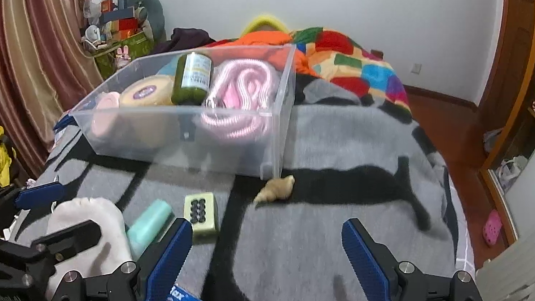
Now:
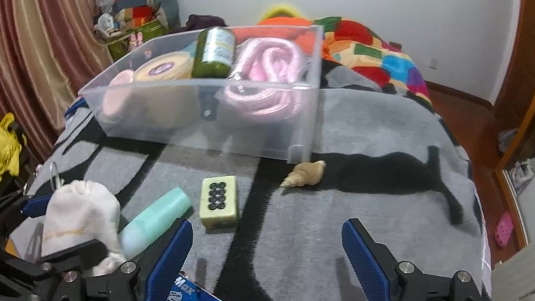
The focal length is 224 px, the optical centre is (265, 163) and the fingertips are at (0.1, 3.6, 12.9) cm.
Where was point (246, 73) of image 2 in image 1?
[221, 98]
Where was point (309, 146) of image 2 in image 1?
[280, 163]
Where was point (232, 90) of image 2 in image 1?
[207, 115]
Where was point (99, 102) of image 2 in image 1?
[87, 121]
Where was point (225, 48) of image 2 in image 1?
[202, 73]
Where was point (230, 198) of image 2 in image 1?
[209, 212]
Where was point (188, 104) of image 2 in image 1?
[169, 126]
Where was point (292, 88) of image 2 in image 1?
[259, 114]
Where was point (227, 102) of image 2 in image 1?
[203, 127]
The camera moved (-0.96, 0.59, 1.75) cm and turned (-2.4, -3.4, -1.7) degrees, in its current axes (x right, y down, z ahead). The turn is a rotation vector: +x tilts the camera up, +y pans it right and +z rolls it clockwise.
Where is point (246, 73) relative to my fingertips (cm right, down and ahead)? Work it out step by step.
In image 1: (221, 98)
Lens distortion: too large to triangulate
Estimated depth ≈ 17.7 cm
Right of the camera ≈ -1.6 cm
Down from the camera ≈ -7.6 cm
Offset = (right, down, depth) − fingertips = (-1.6, -7.6, 17.7) − (0.1, 3.6, 12.9) = (-1.7, -11.2, 4.8) cm
Is that point where the fingertips would close? no
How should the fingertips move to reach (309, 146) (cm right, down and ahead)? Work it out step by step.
In image 1: (280, 163)
Lens distortion: too large to triangulate
Estimated depth ≈ 16.2 cm
Right of the camera = (x − centre x) × depth ÷ focal length = (309 − 265) × 16.2 ÷ 224 = 3.2 cm
Down from the camera = (y − centre y) × depth ÷ focal length = (146 − 163) × 16.2 ÷ 224 = -1.2 cm
Offset = (right, down, depth) − fingertips = (3.2, -1.2, 16.2) − (0.1, 3.6, 12.9) = (3.1, -4.8, 3.3) cm
Is that point where the fingertips would close? no
